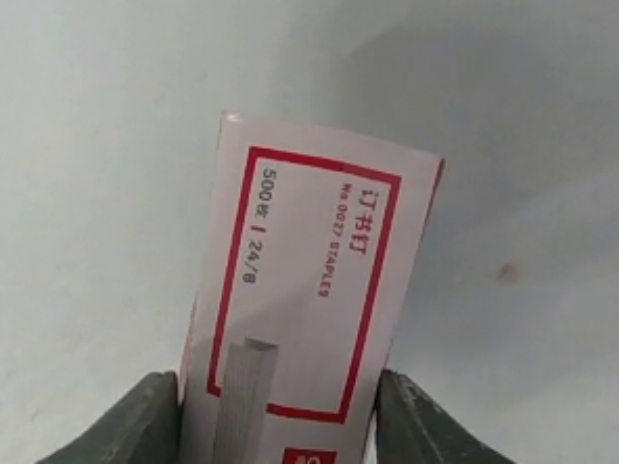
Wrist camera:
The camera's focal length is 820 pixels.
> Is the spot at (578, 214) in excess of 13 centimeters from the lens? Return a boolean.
true
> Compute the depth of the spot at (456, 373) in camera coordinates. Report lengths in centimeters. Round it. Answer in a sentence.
The depth of the spot at (456, 373) is 18 centimeters.
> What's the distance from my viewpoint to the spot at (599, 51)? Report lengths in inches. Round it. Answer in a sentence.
Looking through the camera, the spot at (599, 51) is about 6 inches away.
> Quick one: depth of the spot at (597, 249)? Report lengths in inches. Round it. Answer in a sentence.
Seen from the camera, the spot at (597, 249) lies at a depth of 7 inches.
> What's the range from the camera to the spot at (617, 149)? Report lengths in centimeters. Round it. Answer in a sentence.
The z-distance from the camera to the spot at (617, 149) is 16 centimeters.
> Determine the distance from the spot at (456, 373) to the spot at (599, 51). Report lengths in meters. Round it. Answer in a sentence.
The straight-line distance between the spot at (456, 373) and the spot at (599, 51) is 0.07 meters.
